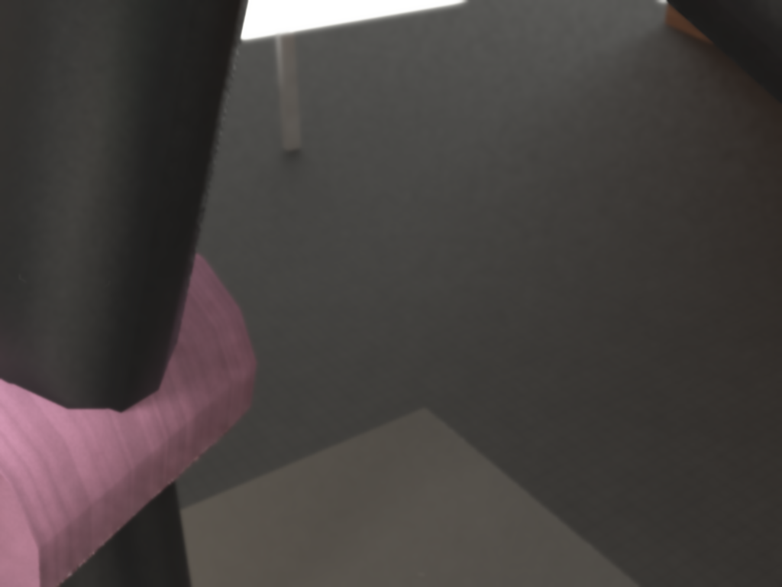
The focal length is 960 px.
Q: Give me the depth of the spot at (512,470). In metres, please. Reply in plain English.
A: Its depth is about 1.920 meters.
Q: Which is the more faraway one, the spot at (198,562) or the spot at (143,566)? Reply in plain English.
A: the spot at (198,562)
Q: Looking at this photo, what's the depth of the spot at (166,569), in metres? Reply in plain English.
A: Its depth is about 0.326 meters.
